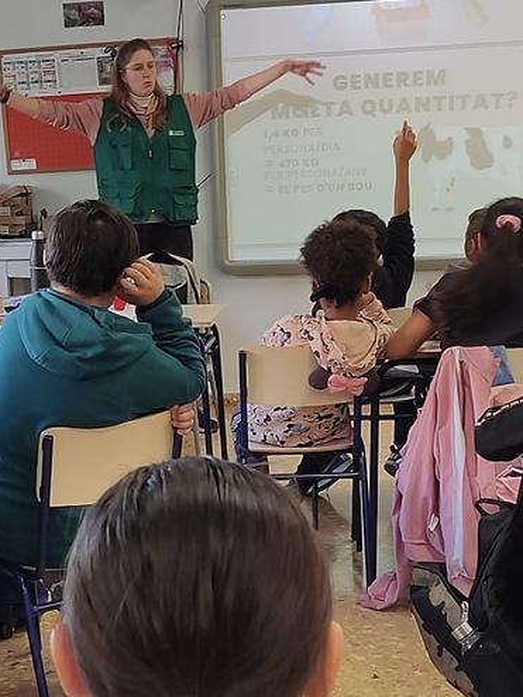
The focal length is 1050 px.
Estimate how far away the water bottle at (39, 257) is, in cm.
416.8
